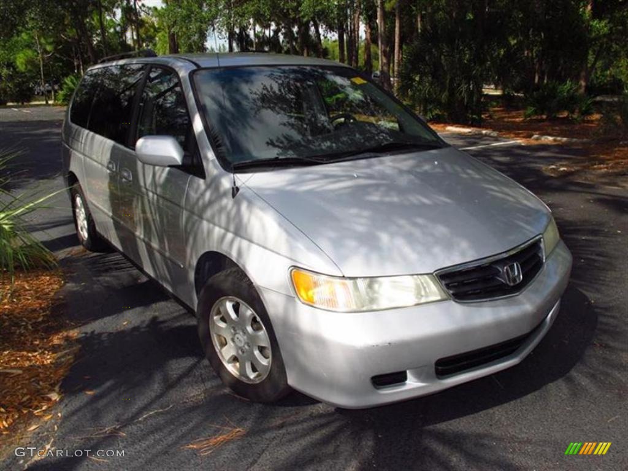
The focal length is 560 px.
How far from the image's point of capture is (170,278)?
149 inches

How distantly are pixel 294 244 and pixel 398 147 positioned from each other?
1.44m

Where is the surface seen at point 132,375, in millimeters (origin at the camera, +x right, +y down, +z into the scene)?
(-1127, 871, 3453)

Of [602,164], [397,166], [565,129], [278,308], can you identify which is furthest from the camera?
[565,129]

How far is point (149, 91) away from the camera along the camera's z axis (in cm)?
412

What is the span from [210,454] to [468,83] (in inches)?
636

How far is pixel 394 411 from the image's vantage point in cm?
303

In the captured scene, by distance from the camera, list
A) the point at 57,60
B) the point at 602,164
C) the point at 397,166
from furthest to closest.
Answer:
1. the point at 57,60
2. the point at 602,164
3. the point at 397,166

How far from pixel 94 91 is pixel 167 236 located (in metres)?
2.39

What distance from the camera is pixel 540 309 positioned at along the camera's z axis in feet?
9.33

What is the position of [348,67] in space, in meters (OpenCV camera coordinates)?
(0.28, -1.35, 4.47)

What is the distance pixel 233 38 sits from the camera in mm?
35000

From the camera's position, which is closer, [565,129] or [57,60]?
[565,129]

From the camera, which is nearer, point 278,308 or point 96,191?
point 278,308

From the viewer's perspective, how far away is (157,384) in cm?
335

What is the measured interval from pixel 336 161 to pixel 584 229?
13.1 ft

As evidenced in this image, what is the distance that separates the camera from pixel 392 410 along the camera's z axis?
3033mm

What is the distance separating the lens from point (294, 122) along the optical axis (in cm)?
364

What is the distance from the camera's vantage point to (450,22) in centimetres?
1714

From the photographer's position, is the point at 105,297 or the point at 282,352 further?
the point at 105,297

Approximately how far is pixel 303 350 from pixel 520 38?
22997 mm

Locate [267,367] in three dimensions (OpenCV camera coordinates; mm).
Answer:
(-242, 689, 2896)

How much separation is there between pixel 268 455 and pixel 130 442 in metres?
0.73
